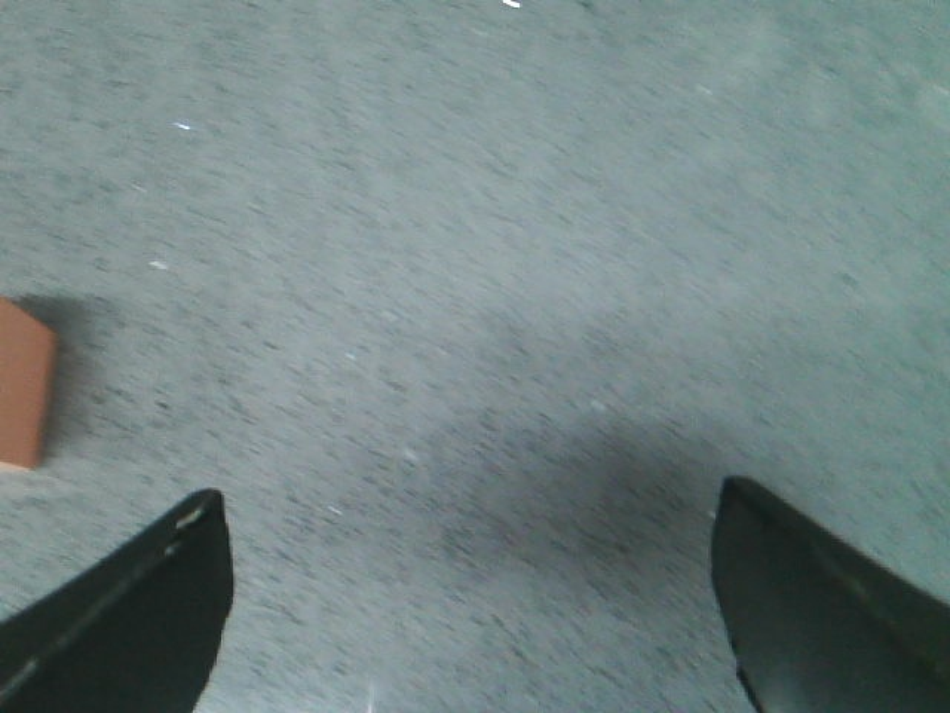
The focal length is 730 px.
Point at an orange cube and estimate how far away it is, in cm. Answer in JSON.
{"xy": [27, 342], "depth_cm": 29.6}
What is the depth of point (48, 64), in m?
0.360
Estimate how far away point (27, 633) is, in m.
0.075
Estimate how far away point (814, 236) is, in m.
0.368
